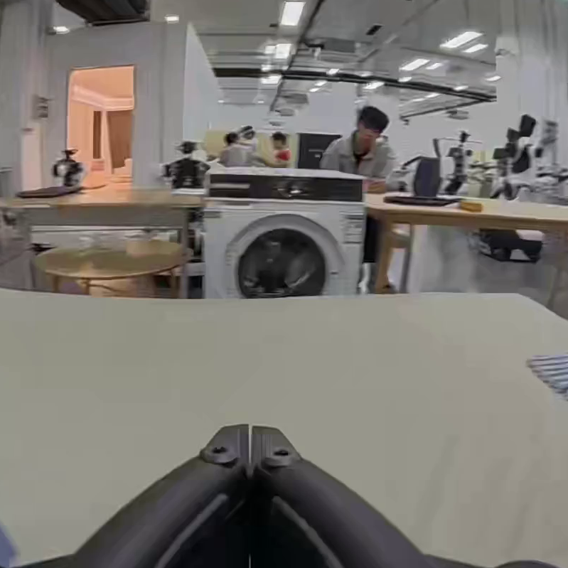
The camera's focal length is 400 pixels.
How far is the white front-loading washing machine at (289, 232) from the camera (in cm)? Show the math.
Actual size ≈ 58.7 cm
Edge pixels: (204, 232), (364, 232)
Size in pixels = 364 - 204 = 160 px
Distance = focal length · actual size / size in pixels = 400 · 58.7 / 160 = 146.8 cm
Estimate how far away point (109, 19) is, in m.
5.407
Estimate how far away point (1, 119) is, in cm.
515.0
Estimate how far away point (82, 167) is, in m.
3.614
